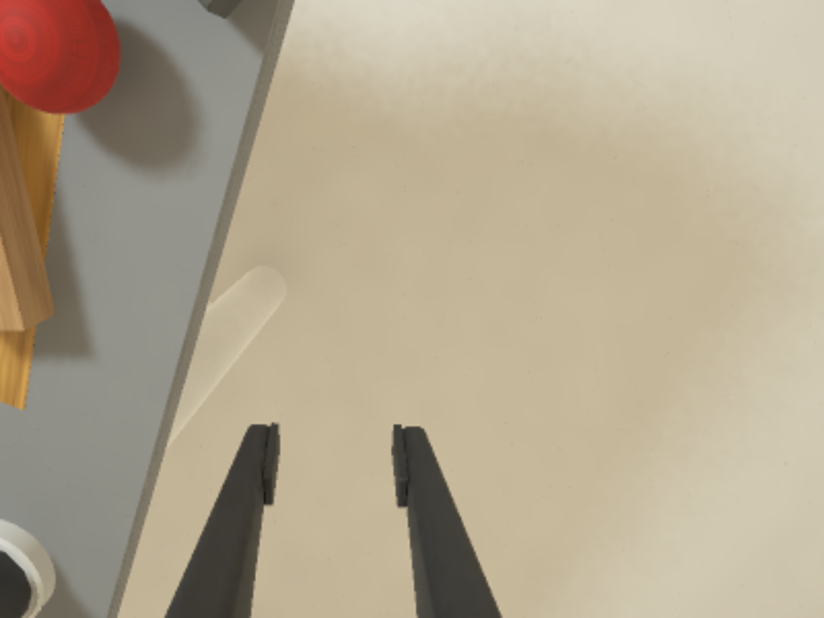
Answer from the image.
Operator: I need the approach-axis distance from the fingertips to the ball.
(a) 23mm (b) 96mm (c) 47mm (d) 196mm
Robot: d
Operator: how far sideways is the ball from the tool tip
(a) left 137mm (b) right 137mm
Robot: a
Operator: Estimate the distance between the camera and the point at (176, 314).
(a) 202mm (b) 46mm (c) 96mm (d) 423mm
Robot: d
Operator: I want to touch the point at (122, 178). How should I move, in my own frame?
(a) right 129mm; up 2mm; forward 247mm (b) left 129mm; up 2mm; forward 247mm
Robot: b
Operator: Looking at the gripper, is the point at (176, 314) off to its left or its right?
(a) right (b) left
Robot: b
